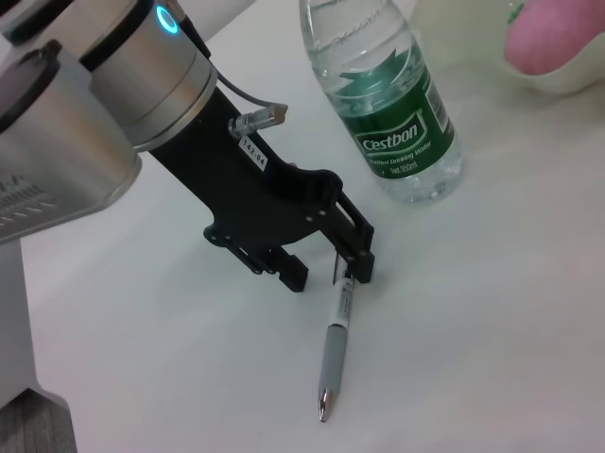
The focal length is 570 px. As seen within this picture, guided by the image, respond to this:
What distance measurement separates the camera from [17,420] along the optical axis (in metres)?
1.756

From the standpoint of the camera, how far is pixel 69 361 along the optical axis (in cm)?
46.5

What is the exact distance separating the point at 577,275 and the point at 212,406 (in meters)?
0.223

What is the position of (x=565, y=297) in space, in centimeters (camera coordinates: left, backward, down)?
(-12.7, -28.6, 3.5)

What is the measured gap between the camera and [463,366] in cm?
28.9

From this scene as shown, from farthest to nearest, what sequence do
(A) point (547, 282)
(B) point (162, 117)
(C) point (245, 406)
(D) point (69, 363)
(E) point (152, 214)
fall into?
(E) point (152, 214)
(D) point (69, 363)
(C) point (245, 406)
(A) point (547, 282)
(B) point (162, 117)

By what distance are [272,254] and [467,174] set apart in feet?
0.455

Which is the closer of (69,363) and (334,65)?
(334,65)

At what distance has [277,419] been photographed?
1.065 feet

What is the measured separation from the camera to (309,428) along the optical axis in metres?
0.310

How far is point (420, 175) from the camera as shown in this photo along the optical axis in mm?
359

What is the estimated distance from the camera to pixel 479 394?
0.901ft

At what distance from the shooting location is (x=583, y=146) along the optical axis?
343 mm

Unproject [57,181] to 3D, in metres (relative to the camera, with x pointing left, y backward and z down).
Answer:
(0.085, -0.195, -0.016)

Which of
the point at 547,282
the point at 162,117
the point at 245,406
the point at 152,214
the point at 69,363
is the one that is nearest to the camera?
the point at 162,117

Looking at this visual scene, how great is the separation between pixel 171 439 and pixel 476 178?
252 mm

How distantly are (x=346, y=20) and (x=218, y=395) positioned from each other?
234 mm

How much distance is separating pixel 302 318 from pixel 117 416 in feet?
0.485

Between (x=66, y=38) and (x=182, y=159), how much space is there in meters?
0.073

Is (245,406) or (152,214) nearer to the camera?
(245,406)

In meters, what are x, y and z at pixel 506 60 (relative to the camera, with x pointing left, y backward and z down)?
(-0.131, -0.384, -0.111)

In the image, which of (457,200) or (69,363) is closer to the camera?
(457,200)

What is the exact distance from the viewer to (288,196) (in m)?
0.298
